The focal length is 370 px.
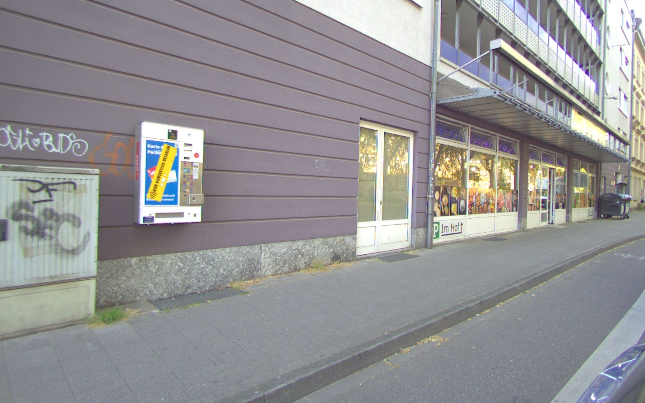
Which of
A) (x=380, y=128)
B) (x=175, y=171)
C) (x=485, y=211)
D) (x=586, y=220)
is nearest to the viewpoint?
(x=175, y=171)

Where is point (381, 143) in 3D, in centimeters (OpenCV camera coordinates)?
(114, -108, 716)

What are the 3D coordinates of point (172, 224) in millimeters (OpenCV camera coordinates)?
(-1723, 249, 4228)

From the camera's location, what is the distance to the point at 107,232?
378 cm

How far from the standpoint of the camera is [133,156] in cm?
394

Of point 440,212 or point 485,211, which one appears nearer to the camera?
point 440,212

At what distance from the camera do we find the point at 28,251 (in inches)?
121

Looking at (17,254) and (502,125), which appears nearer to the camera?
(17,254)

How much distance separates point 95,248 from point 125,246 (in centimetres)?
28

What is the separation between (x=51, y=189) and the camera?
315 cm

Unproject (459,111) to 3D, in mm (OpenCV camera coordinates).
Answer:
(3384, -2132, 9135)

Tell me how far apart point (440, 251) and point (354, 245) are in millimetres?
2197

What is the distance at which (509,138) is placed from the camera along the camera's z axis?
1213 centimetres

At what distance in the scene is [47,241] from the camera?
3.15 meters

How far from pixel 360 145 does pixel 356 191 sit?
0.85 metres

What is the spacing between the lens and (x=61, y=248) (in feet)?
10.6

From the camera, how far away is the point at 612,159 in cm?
2105

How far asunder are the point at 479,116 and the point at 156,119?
8530 mm

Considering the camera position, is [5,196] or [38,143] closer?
[5,196]

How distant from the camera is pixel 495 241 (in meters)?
9.78

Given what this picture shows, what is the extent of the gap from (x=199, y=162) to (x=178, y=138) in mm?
345

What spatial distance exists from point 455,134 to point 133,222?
31.2 feet

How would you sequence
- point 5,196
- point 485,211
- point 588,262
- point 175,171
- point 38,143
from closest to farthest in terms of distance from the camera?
point 5,196 → point 38,143 → point 175,171 → point 588,262 → point 485,211
